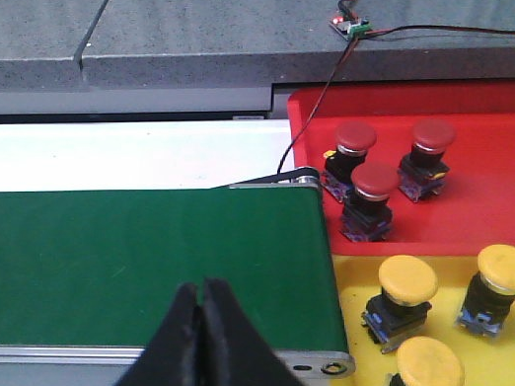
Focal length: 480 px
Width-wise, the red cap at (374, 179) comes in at 3.4 centimetres.
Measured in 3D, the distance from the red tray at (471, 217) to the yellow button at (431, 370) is 22.5 centimetres.
